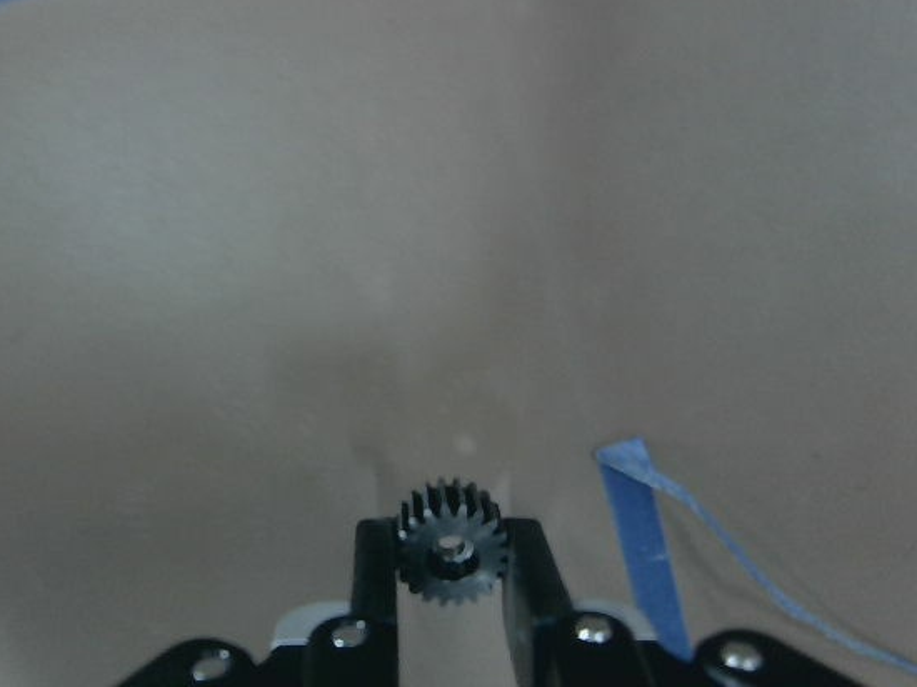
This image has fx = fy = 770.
Query: How wide is the gear where the fingers would close on it (centimetres)?
Result: 2
